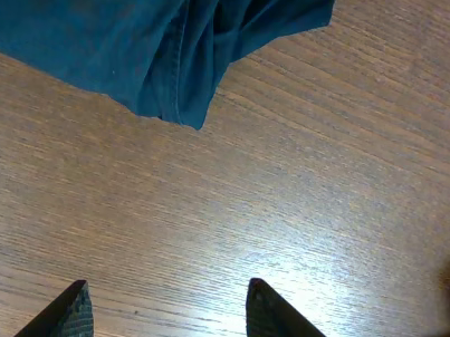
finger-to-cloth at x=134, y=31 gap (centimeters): 10.7
